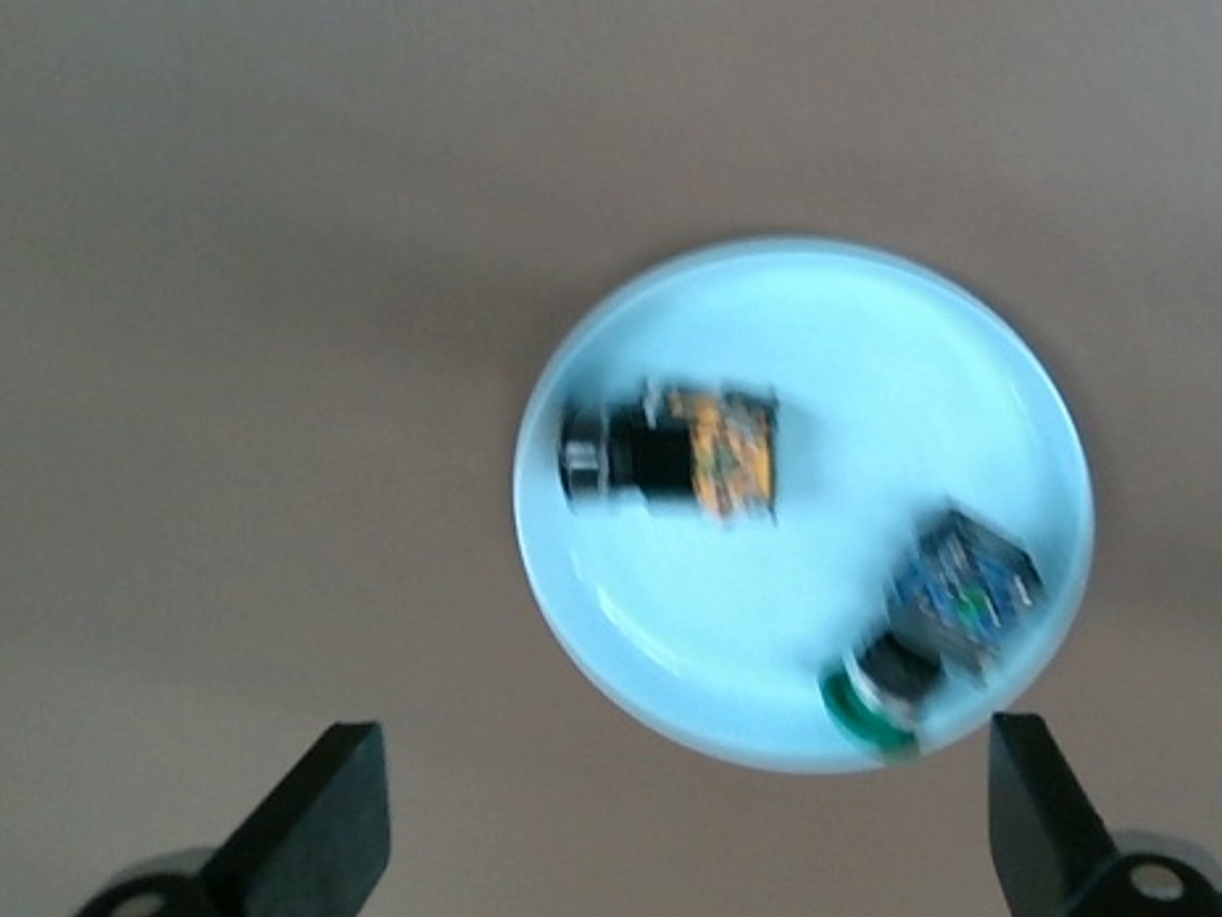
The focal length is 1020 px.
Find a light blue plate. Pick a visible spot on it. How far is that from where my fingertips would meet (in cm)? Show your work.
Where the fingertips would meet: at (694, 737), depth ≈ 16.4 cm
Light blue plate: at (917, 407), depth ≈ 32.9 cm
Forward = object depth − fingertip depth = 32.9 − 16.4 = 16.5 cm
Right of the fingertips ≈ 6.1 cm
Down from the fingertips ≈ -4.4 cm
Total distance = √(forward² + right² + down²) = √(16.5² + 6.1² + (-4.4)²) = 18.1 cm
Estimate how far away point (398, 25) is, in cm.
30.8
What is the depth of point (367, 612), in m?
0.37
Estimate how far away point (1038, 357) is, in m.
0.32
